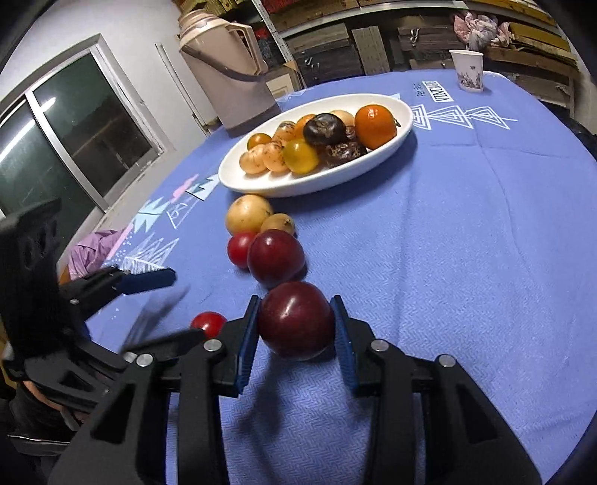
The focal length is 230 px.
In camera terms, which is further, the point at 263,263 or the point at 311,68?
the point at 311,68

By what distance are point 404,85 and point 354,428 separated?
1.855ft

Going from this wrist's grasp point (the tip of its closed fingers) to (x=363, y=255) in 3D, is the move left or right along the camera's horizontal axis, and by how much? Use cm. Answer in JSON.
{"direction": "right", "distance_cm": 4.7}

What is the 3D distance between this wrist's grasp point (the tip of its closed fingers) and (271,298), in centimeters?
2.8

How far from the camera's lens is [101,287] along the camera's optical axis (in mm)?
135

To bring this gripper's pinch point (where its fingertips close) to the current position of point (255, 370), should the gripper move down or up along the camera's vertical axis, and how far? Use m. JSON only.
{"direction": "down", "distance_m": 0.043}

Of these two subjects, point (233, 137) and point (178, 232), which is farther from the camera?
point (233, 137)

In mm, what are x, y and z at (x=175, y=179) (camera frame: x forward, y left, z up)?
(489, 290, 162)

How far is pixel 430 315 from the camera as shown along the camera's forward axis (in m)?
0.11

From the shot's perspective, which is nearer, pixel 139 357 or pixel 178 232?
pixel 139 357

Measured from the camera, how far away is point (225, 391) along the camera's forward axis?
0.06 meters

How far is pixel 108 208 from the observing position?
1.03 m

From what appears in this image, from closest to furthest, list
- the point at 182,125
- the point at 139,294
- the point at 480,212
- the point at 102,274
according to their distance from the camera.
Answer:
the point at 480,212, the point at 102,274, the point at 139,294, the point at 182,125

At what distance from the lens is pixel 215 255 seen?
226 millimetres

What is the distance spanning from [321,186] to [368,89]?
40.3cm

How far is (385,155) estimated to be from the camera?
18.0cm

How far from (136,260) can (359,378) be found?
37.7cm

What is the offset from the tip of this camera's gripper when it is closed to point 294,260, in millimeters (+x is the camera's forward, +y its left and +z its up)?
(21, 1, 27)

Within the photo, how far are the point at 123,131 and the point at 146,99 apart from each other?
0.26 metres

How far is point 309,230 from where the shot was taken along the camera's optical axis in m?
0.19

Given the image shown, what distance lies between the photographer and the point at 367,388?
2.48 inches

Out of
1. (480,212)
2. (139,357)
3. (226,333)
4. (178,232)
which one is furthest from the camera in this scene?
(178,232)

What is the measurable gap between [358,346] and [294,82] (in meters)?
1.51

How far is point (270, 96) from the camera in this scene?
0.50 metres

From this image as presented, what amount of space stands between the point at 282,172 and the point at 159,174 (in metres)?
1.34

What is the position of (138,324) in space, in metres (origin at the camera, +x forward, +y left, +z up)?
(0.207, 0.178, -0.089)

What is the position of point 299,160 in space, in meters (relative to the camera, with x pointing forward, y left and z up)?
(0.221, -0.004, 0.086)
